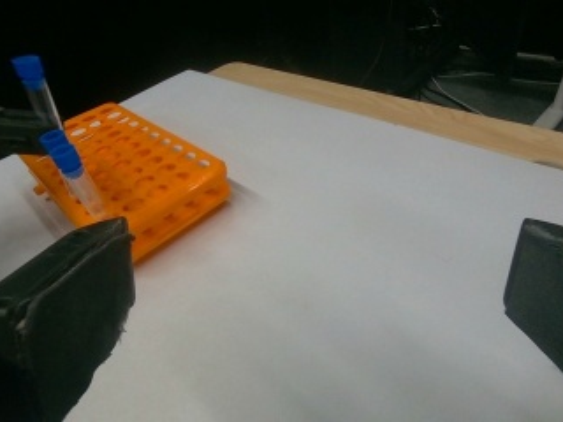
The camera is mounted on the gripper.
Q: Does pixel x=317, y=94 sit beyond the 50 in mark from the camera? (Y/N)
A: N
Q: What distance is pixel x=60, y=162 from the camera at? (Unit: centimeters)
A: ~24.7 cm
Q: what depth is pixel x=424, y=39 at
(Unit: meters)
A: ~1.697 m
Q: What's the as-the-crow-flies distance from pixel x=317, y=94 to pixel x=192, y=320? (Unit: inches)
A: ~15.7 in
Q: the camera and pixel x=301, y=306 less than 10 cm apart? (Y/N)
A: N
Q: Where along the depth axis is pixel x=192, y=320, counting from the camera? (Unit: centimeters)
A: ~27.3 cm
